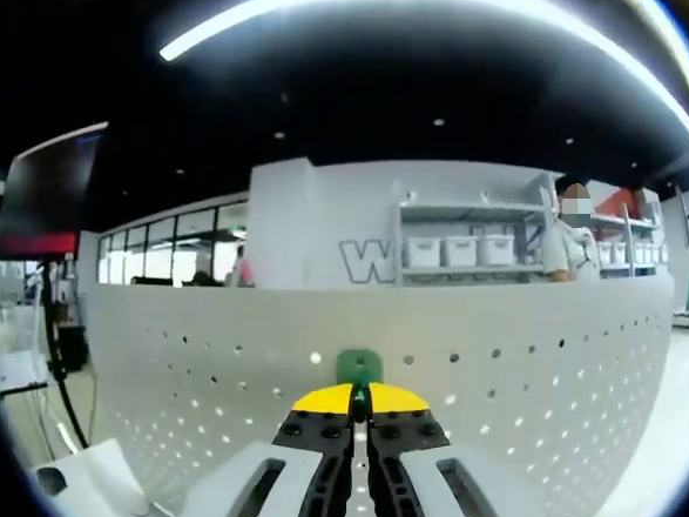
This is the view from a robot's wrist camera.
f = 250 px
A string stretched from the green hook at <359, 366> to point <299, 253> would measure 8 feet.
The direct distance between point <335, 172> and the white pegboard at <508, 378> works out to 10 feet.
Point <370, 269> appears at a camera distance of 9 feet.
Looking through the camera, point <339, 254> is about 9 feet away.
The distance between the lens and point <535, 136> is 6 feet.
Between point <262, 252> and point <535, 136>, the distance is 11 feet.
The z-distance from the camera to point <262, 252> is 9 feet.
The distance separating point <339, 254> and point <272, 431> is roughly 9 feet.
